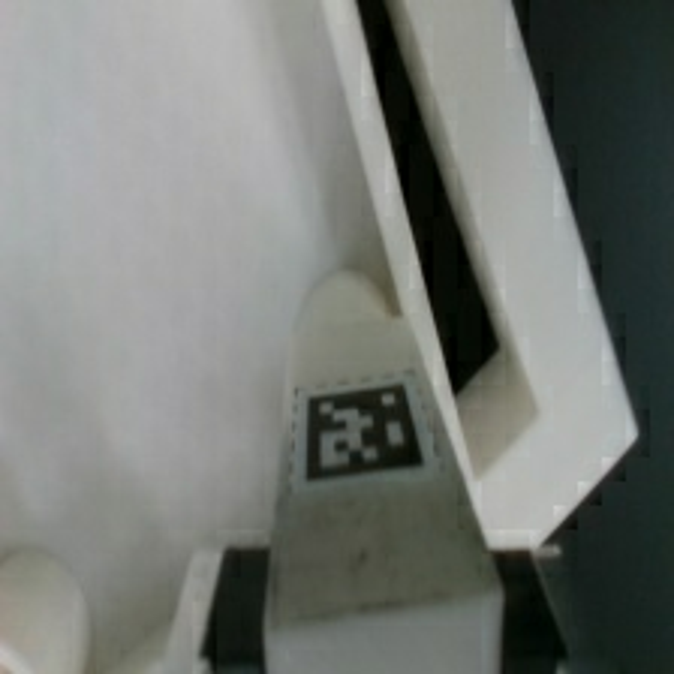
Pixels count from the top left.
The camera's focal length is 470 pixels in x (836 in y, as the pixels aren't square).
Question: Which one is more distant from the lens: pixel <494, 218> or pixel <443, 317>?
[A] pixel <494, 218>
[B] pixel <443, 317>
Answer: [B]

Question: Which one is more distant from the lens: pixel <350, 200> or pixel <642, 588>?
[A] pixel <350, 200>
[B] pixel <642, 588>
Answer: [B]

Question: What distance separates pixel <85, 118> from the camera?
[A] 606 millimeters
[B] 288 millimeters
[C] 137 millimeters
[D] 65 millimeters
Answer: [C]

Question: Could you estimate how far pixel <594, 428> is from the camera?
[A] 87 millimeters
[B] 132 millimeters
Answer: [B]

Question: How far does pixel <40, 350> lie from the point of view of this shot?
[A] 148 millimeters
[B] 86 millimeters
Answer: [A]

